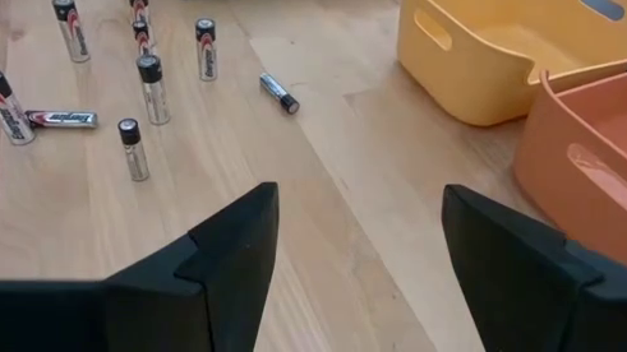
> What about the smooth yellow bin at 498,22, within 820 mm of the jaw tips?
yes
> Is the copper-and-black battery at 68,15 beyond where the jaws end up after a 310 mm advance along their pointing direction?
no
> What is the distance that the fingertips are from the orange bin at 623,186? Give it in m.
0.174 m
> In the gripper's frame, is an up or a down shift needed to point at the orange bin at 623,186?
down
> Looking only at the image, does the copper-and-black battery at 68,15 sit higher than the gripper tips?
yes
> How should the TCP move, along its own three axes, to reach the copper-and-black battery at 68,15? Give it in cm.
19.3 cm to the left, then 2.5 cm up, then 20.5 cm forward
